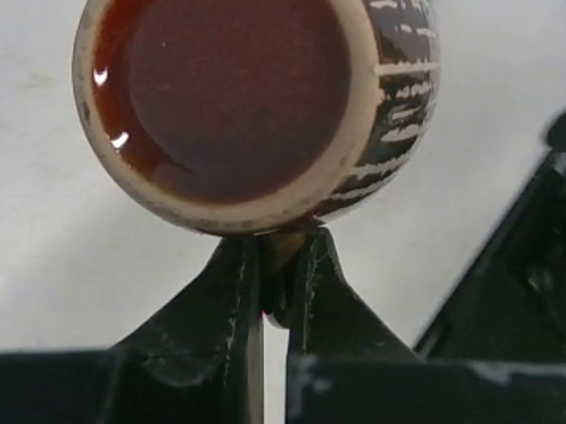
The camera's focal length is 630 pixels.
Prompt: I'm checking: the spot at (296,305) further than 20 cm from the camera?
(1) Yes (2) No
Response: 2

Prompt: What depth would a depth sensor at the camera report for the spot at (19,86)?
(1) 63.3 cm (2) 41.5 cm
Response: 2

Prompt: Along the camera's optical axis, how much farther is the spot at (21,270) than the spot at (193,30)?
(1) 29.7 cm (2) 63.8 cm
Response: 1

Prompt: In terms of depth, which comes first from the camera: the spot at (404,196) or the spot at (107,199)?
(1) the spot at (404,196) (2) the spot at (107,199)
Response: 2

